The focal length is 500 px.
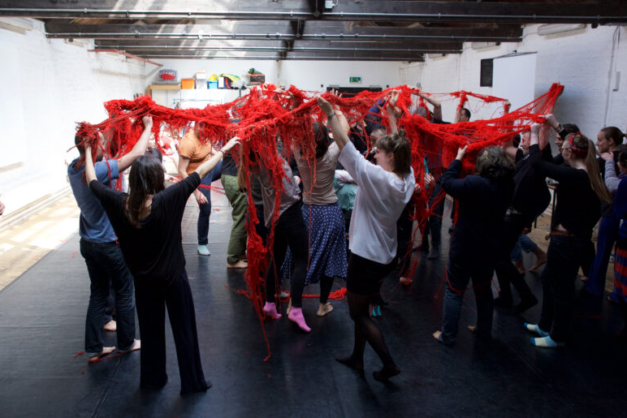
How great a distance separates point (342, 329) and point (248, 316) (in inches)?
28.8

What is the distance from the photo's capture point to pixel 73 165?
279cm

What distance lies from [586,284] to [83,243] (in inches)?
160

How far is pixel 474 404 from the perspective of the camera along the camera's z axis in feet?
9.08

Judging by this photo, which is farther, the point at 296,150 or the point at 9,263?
the point at 9,263

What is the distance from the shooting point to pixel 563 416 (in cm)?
268

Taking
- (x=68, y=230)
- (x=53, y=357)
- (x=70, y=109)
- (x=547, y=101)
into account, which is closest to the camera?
(x=53, y=357)

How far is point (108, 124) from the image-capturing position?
2.74 meters

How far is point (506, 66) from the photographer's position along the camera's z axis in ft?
27.4

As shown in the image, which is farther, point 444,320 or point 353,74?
point 353,74

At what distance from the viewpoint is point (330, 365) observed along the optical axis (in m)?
3.12

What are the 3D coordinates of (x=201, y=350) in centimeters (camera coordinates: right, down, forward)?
(-75, 94, 328)

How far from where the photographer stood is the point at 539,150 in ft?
11.1

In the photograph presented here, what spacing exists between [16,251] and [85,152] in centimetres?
367

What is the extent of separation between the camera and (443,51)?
10250 millimetres

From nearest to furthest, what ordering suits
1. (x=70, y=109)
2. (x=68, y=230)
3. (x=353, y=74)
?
(x=68, y=230) → (x=70, y=109) → (x=353, y=74)

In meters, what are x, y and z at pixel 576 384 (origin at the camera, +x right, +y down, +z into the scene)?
(1.54, 1.03, 2.98)

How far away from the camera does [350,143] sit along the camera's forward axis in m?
2.52

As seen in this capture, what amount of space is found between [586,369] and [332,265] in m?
1.73

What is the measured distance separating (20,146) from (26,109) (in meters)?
0.74

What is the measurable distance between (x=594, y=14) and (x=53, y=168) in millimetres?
8232

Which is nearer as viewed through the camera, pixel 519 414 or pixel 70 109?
pixel 519 414

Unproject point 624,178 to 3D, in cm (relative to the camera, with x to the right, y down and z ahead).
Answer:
(204, -20, 334)
